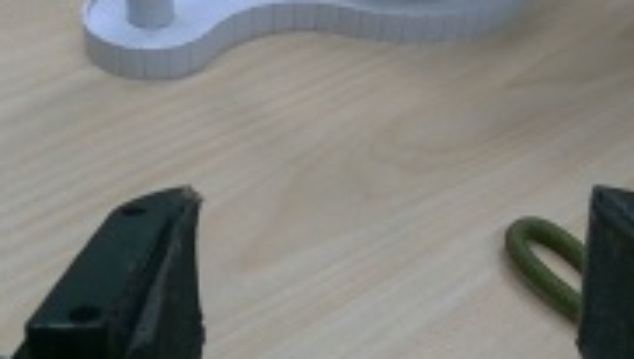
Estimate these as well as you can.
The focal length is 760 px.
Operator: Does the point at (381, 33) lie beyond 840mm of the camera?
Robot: no
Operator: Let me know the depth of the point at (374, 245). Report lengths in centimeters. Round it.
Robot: 26cm
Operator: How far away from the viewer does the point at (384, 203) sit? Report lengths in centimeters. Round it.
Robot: 28cm
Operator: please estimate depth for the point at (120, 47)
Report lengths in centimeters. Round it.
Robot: 31cm
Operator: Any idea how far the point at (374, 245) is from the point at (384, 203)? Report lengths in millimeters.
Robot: 21mm
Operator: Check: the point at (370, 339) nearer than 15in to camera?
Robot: yes
